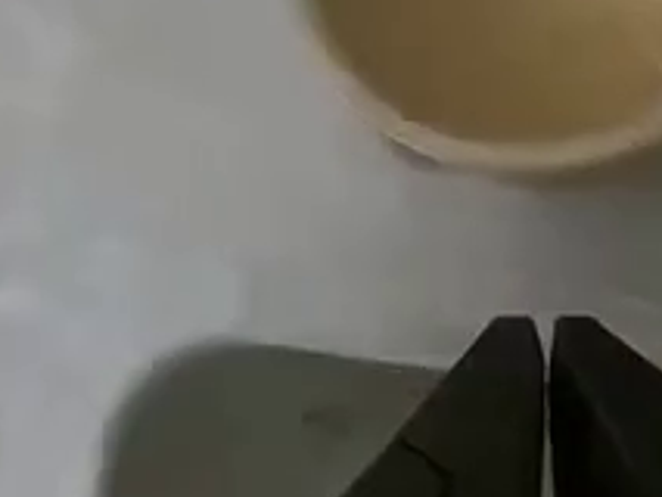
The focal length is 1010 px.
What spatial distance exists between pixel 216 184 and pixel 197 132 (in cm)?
1.4

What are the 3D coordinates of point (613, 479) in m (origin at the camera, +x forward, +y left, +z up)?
(0.074, -0.021, -0.017)

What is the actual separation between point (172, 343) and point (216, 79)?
65 mm

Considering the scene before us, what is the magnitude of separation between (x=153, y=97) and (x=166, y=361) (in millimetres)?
66

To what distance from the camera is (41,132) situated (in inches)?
10.65

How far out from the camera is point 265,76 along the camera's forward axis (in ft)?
0.804

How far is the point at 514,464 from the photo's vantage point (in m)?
0.071

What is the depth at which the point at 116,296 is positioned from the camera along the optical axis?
0.261 metres

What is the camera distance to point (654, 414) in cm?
7.8

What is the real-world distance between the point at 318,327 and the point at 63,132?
8.7 centimetres

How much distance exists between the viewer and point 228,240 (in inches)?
9.78

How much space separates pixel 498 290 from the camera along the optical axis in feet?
0.726

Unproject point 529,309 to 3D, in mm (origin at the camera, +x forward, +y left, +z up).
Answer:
(219, -44, -13)

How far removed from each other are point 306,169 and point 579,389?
161mm

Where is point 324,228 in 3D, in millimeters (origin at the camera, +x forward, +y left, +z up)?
(238, 1, 5)

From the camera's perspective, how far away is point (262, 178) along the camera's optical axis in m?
0.245

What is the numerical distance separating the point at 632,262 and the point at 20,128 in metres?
0.162

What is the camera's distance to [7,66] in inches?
10.84
